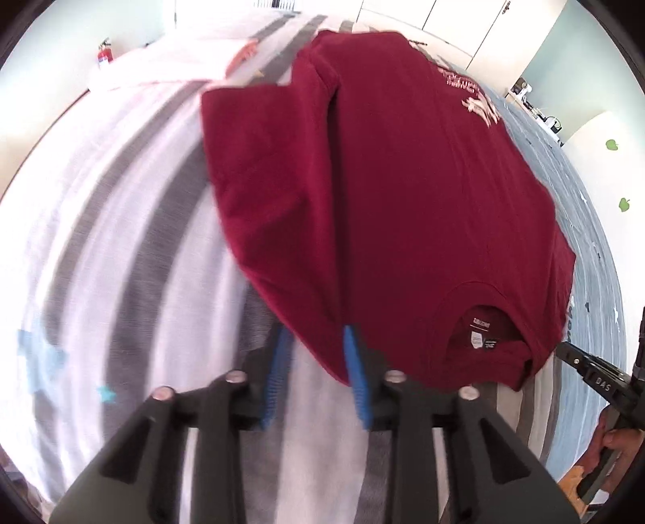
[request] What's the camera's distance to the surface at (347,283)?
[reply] Approx. 186 millimeters
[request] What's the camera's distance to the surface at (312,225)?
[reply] Approx. 191 millimeters
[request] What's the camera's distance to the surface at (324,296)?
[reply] Approx. 171 millimeters
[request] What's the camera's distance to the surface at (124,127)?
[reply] Approx. 218 millimeters
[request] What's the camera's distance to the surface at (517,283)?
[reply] Approx. 237 millimeters
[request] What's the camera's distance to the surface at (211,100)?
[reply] Approx. 216 millimeters
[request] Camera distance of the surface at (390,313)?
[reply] Approx. 187 millimeters
